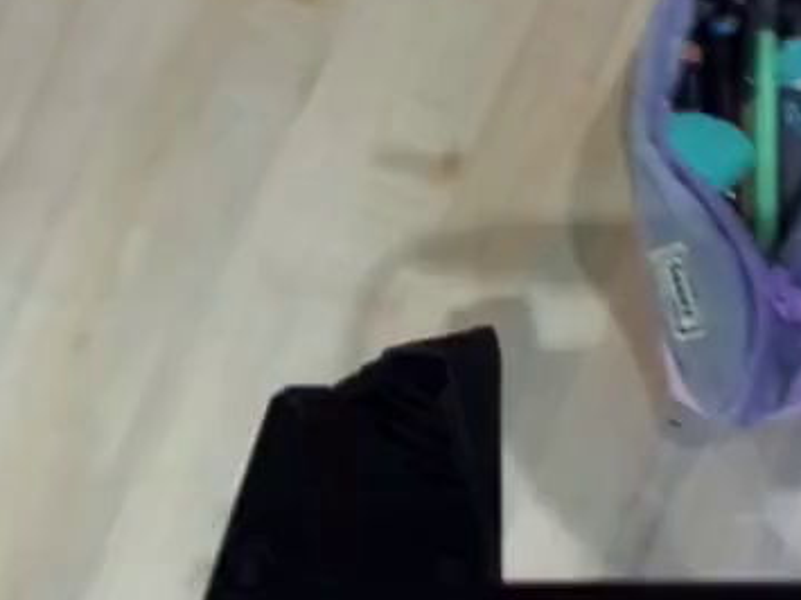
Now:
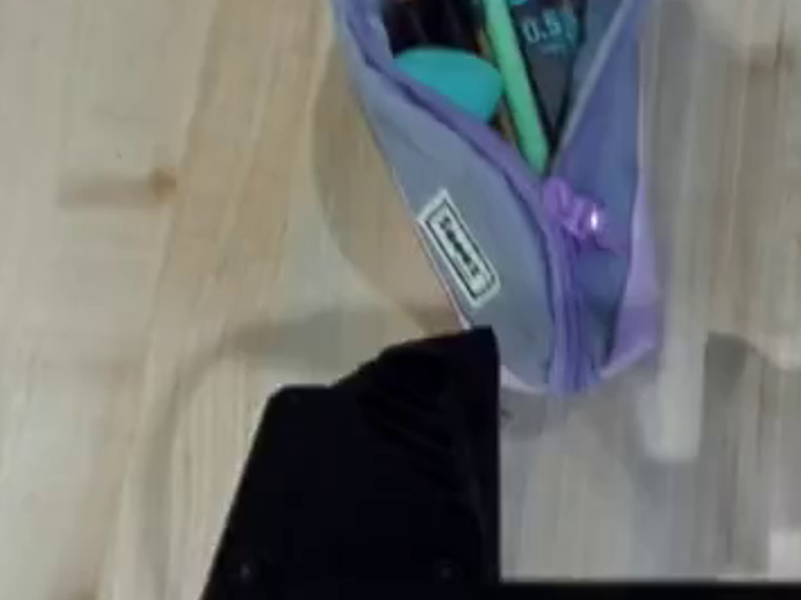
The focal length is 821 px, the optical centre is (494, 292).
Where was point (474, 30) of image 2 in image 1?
[741, 103]
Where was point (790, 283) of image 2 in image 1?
out of view
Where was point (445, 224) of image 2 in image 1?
[674, 268]
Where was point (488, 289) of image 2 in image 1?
[695, 331]
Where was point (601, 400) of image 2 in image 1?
[762, 436]
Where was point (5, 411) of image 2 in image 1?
[300, 313]
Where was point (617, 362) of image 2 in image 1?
[784, 410]
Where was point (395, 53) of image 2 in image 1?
[670, 111]
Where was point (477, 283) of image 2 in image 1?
[687, 322]
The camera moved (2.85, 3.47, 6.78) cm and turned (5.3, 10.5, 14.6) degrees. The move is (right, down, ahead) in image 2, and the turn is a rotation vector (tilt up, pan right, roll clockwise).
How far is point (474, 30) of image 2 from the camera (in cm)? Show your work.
Match in image 1: (741, 103)
Lens distortion: small
With the camera's turn undone = (741, 103) rotated by (-5.3, -10.5, -14.6) degrees = (539, 151)
Shift in y = 151 − 30 = 121 px
Pixels from centre = 151 − 292 = -141 px
Depth = (focal length × move down − pixels from centre × move ahead) ÷ shift = (821 × 3.47 − (-141) × 6.78) ÷ 121 = (2848.87 − (-955.98)) ÷ 121 = 3804.85 ÷ 121 = 31.4 cm
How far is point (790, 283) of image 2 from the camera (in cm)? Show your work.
Match in image 1: out of view, so can't triangulate
Depth by eye ≈ 34.6 cm
